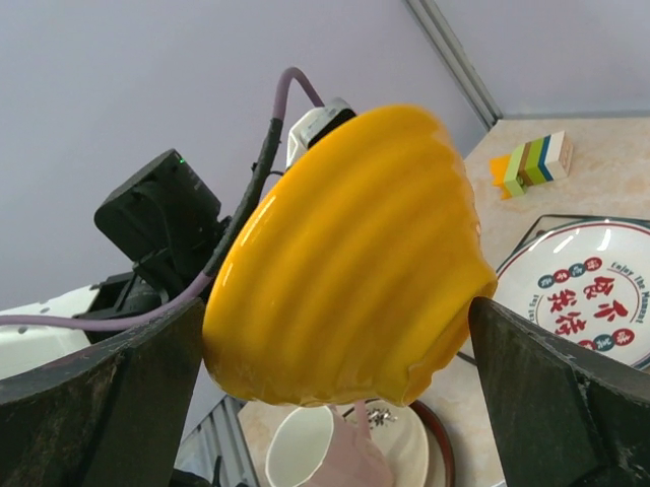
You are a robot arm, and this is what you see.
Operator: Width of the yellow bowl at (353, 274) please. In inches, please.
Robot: Around 4.0 in across.
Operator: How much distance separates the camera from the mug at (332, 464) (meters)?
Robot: Roughly 0.369 m from the viewpoint.
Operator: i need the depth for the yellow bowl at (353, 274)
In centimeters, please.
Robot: I'd say 12.4 cm.
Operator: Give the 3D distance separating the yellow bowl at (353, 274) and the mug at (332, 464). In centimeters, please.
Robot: About 30.3 cm apart.
